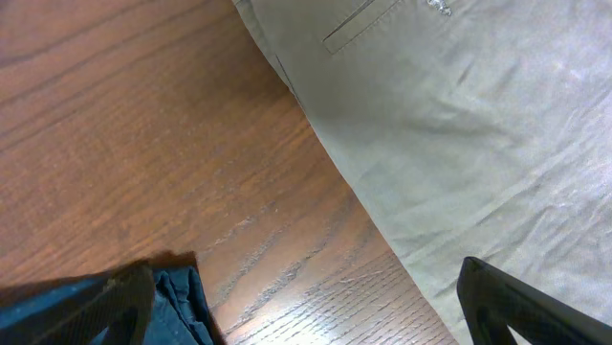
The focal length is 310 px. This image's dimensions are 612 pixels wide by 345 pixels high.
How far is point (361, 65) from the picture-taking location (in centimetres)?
19.0

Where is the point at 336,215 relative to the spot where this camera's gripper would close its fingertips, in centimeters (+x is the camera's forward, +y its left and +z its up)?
(11.2, -2.2, 0.6)

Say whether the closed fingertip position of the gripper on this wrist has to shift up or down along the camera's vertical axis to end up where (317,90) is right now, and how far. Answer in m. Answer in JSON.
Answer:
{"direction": "up", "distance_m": 0.085}

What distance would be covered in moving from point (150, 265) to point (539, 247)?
0.25 m

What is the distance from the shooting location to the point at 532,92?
18.3cm

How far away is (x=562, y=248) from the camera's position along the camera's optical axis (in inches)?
7.24

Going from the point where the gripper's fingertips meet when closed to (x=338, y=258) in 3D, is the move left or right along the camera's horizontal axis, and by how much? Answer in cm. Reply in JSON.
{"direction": "right", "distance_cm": 2.4}

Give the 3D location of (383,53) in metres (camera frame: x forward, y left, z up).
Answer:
(0.188, -0.049, 0.072)

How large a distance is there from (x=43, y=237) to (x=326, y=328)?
0.674 ft

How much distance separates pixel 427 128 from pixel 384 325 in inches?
5.13

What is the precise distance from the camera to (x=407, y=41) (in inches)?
7.35

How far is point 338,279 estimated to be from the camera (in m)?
0.21

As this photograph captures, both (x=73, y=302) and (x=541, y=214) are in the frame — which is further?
(x=541, y=214)

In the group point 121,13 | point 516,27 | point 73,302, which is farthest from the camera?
point 121,13

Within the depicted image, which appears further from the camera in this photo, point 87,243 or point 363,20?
point 87,243

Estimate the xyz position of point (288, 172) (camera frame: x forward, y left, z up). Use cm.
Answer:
(20.8, 1.0, -0.1)

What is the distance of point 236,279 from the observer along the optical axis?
8.24 inches

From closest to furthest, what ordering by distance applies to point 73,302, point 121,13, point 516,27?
point 73,302, point 516,27, point 121,13

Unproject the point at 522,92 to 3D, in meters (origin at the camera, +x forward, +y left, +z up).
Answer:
(0.183, -0.131, 0.047)

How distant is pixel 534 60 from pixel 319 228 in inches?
6.48

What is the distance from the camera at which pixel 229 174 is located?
210 millimetres

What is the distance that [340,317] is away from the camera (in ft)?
0.68

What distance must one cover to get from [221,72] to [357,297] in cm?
17.6

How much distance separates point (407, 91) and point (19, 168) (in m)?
0.27

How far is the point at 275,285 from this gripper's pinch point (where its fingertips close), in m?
0.12

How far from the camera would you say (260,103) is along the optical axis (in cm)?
20.9
